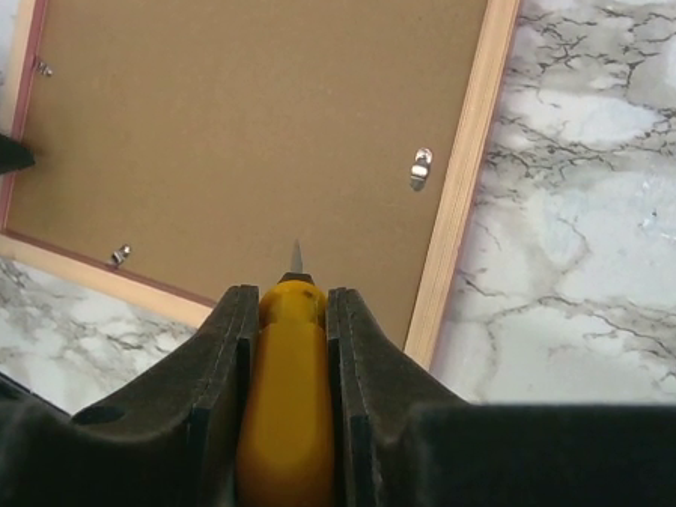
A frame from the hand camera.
Input: Estimate depth: the spot at pixel (542, 155).
Output: approx. 31 cm
Input: Between the spot at pixel (176, 339) and the spot at pixel (29, 328), how far is it?
Output: approx. 13 cm
Input: does the camera sit more than 70 cm from the spot at pixel (170, 68)
Answer yes or no.
Output: no
Input: Quick one: the spot at pixel (29, 328) or the spot at pixel (356, 364), which is farther out from the camera?
Output: the spot at pixel (29, 328)
Input: Depth-wise, which is further back, the spot at pixel (613, 161) or the spot at pixel (176, 339)?
Output: the spot at pixel (176, 339)
Input: Depth to the spot at pixel (316, 60), please.
Output: approx. 33 cm
